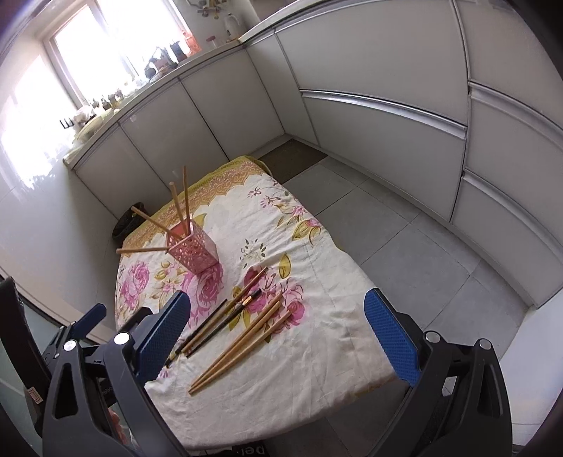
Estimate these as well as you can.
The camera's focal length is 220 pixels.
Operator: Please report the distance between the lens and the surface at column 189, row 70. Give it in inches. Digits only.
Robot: 33.1
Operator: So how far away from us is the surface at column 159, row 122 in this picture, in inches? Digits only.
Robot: 36.8
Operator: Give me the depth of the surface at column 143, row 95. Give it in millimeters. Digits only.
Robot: 795
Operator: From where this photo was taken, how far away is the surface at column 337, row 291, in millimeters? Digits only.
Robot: 318
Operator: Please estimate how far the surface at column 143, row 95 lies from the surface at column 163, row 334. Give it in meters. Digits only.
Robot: 1.226
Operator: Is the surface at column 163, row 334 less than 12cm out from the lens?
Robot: yes
